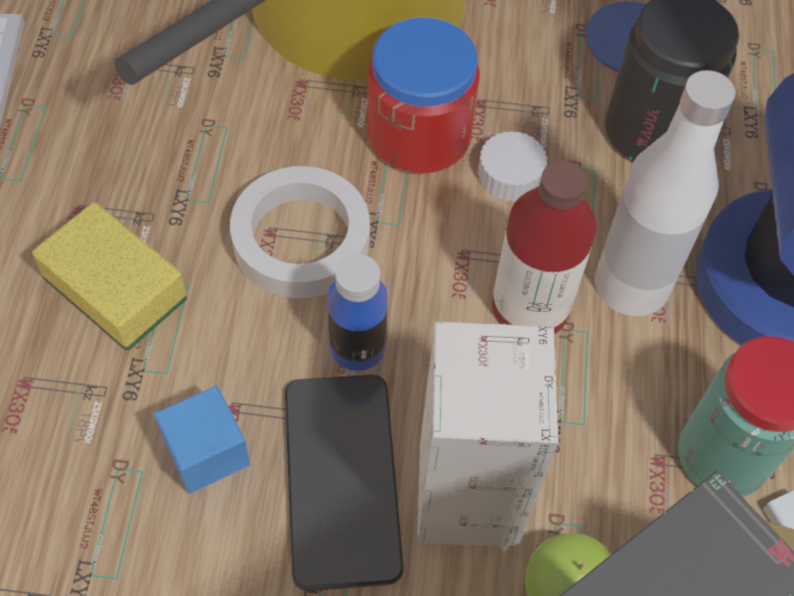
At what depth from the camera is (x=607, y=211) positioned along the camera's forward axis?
93.9 cm

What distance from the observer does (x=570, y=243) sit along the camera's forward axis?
0.772 metres

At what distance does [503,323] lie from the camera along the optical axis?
87.5 cm

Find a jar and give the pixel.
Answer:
(743,417)

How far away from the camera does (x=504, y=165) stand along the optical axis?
0.931 m

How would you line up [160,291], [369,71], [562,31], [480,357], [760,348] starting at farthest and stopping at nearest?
[562,31] → [369,71] → [160,291] → [760,348] → [480,357]

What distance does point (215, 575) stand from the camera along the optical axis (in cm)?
77.9

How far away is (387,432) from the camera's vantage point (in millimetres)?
826

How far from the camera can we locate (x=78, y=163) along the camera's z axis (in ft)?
3.106

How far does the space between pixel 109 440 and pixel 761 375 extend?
450 mm

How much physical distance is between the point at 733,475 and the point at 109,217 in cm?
49.0

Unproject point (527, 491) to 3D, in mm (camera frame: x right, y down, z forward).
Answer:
(79, 117, 701)

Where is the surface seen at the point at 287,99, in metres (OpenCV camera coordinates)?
(-0.094, -0.170, 0.987)

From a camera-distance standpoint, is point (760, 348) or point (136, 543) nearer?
point (760, 348)

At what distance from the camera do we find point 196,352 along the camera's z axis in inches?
33.98

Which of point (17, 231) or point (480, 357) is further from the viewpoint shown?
point (17, 231)

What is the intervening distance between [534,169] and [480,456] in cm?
34.2

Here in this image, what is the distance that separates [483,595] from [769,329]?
28.8 centimetres
